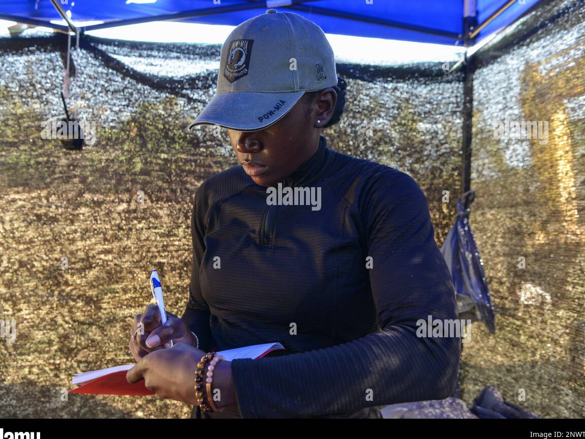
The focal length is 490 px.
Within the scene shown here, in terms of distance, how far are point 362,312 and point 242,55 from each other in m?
0.75

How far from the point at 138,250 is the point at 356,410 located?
116 inches

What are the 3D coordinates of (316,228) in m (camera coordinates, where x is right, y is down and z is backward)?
(0.06, 0.02, -1.31)

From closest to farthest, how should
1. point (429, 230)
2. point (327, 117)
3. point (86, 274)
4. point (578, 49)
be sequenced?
1. point (429, 230)
2. point (327, 117)
3. point (578, 49)
4. point (86, 274)

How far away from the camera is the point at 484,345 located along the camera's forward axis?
3982mm

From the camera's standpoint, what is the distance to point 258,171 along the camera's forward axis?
136 cm

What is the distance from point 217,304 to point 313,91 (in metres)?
0.66

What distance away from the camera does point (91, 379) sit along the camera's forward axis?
1.20 meters

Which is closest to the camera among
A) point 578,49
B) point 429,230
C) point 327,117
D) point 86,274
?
point 429,230

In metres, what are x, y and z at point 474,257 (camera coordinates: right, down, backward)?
(1.37, 0.29, -3.68)

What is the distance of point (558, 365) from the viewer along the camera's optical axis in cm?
319

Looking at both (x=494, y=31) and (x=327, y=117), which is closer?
(x=327, y=117)

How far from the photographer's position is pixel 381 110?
4117 mm

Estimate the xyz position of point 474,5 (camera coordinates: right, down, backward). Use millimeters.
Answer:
(1371, -1608, -3687)

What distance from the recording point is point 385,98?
4.11 meters

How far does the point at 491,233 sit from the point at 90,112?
3249 millimetres

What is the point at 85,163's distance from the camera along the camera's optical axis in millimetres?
3651

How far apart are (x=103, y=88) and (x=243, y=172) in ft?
8.52

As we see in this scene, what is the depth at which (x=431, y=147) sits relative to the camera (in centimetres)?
418

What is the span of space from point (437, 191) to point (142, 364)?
3.52 metres

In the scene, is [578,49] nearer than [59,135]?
Yes

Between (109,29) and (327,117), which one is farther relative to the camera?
(109,29)

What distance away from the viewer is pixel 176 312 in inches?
150
